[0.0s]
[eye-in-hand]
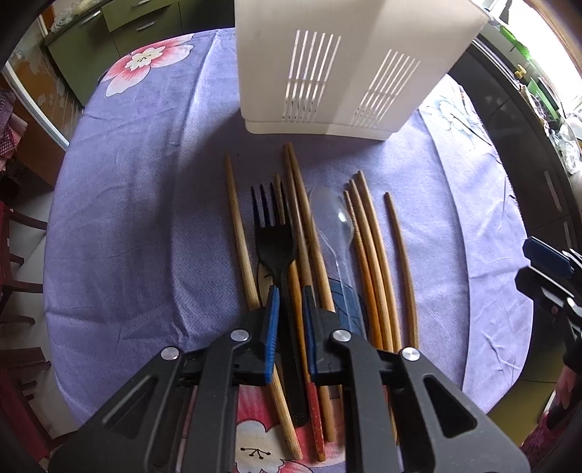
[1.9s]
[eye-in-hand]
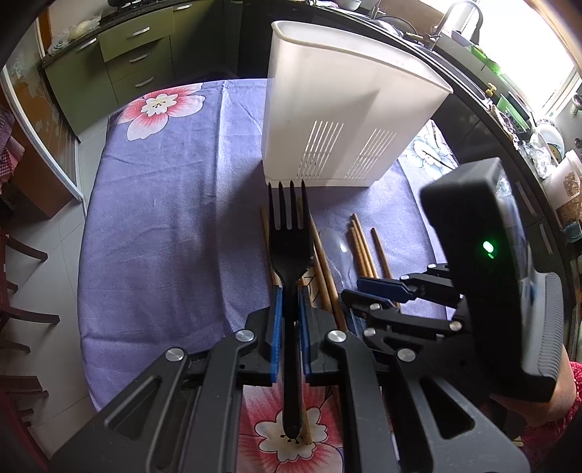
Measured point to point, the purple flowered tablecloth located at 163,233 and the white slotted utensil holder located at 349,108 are 19.7 cm apart.
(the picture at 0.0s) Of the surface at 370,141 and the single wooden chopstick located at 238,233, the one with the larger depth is the surface at 370,141.
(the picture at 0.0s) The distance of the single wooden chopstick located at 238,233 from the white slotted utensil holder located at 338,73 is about 12.1 cm.
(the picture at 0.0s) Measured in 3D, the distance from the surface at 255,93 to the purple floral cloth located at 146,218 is 11.7 cm.
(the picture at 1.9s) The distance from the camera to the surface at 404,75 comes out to 10.6 cm.
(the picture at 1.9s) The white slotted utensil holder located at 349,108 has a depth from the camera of 13.9 cm.
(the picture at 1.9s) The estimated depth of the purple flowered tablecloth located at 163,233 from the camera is 19.5 cm.
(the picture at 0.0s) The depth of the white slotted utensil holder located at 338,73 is 10.6 cm.
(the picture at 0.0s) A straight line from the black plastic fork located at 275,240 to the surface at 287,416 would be 12.2 cm long.
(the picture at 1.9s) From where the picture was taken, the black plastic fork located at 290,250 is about 13.3 cm away.
